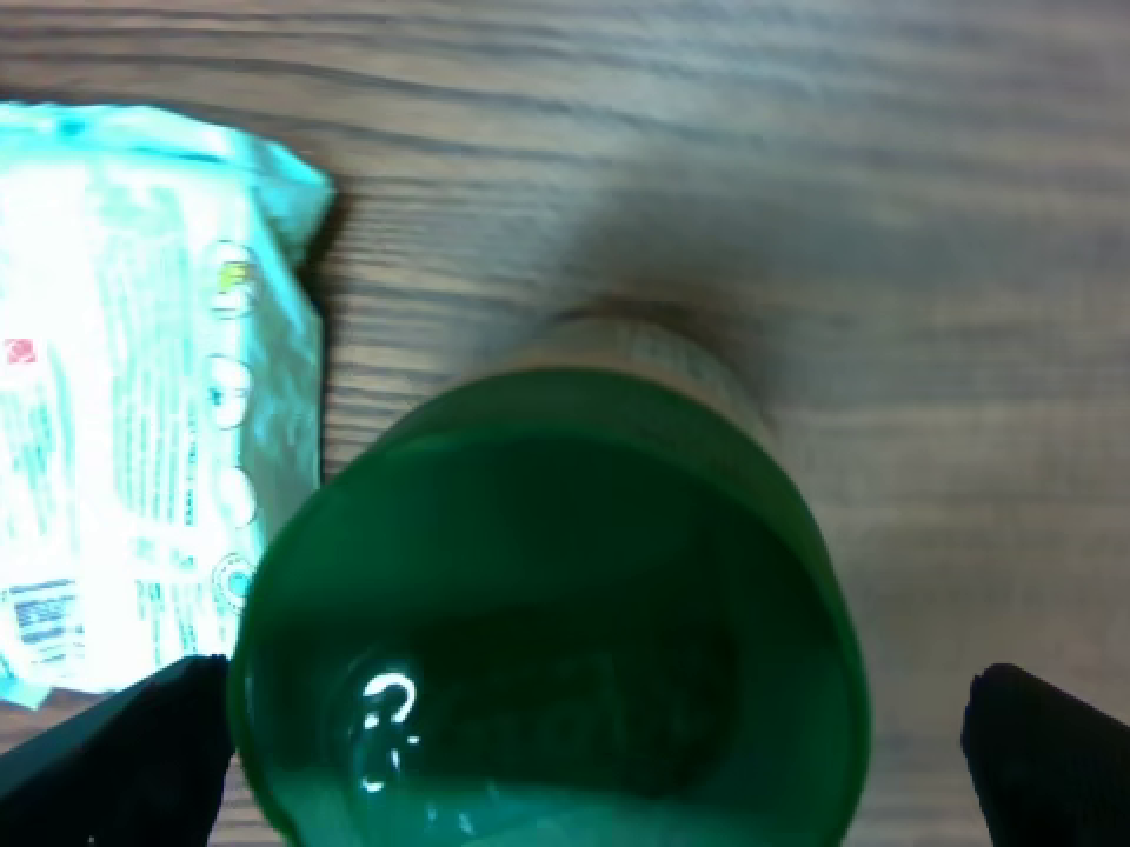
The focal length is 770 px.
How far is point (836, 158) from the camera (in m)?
0.140
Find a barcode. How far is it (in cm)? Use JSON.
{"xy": [50, 624], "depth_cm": 15.1}
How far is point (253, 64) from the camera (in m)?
0.144
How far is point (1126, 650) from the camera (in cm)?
15.8
